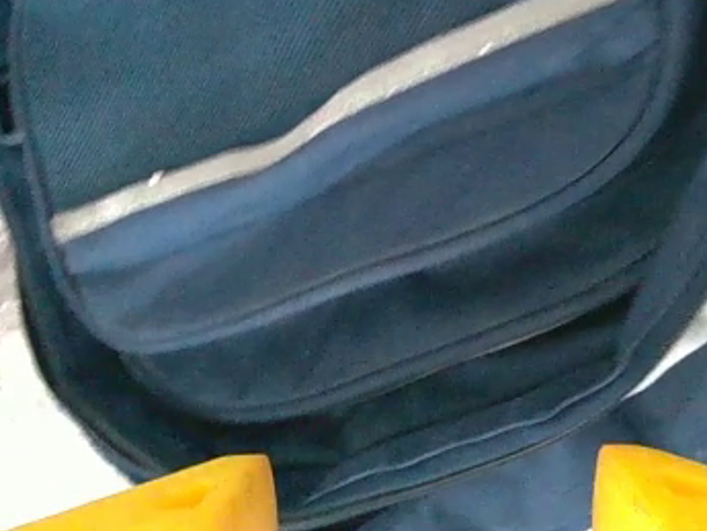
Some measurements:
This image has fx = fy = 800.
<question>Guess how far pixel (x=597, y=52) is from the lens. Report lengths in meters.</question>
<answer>0.18 meters</answer>
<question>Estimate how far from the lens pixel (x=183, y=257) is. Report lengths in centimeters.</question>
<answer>27 centimeters</answer>
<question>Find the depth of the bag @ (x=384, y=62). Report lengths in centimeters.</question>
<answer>23 centimeters</answer>
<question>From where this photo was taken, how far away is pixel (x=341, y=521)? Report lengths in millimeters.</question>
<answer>234 millimeters</answer>
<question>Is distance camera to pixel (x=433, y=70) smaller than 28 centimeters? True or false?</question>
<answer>True</answer>
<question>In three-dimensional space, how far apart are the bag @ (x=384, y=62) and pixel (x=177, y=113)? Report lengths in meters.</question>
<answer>0.09 meters</answer>
